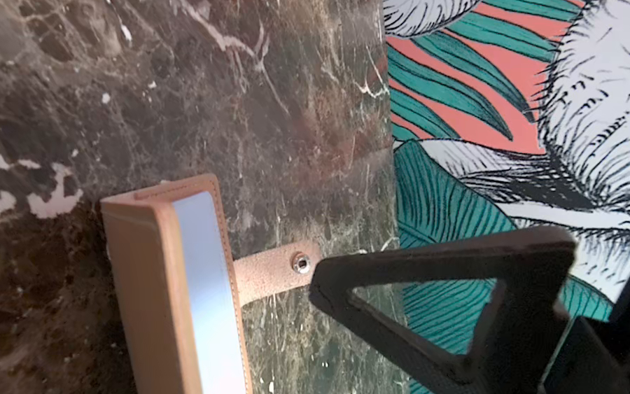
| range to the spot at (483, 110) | 71.2 cm |
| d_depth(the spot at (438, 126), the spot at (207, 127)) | 50.7 cm |
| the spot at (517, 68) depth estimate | 70.4 cm |
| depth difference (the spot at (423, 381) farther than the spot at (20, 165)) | 5.6 cm |
